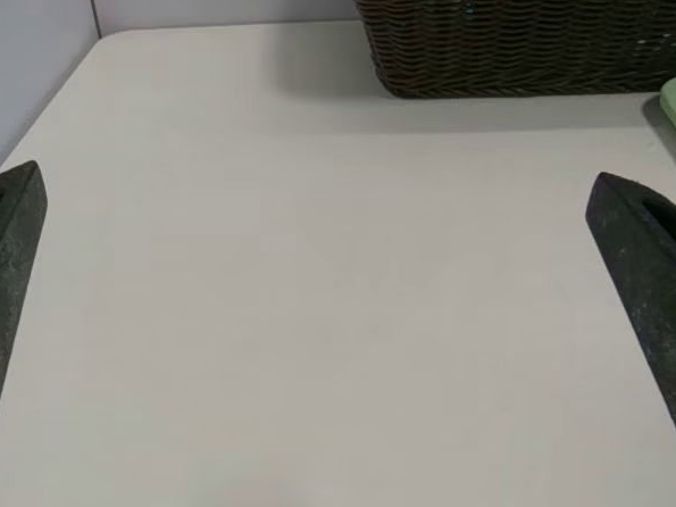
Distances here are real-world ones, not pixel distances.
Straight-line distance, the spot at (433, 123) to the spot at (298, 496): twenty-nine centimetres.
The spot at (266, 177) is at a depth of forty-four centimetres.
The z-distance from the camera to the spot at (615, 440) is twenty-eight centimetres.
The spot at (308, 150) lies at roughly forty-six centimetres from the camera.
